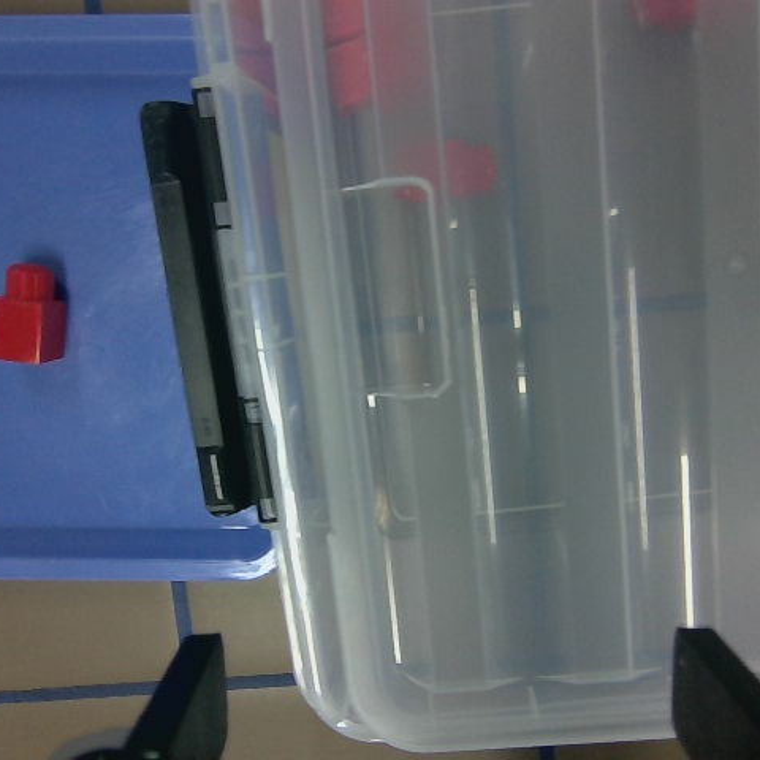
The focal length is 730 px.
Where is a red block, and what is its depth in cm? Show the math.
Location: (26, 315)
Endpoints: (26, 363), (30, 265)
Apparent span = sqrt((30 - 26)^2 + (363 - 265)^2) = 98 px
True span ≈ 5.8 cm
Distance from the camera = focal length * true span / apparent span = 730 * 5.8 / 98 = 43.2 cm
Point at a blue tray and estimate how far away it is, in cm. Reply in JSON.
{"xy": [51, 471], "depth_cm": 47.5}
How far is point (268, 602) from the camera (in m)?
0.489
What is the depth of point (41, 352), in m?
0.437
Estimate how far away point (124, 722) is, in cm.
50.6
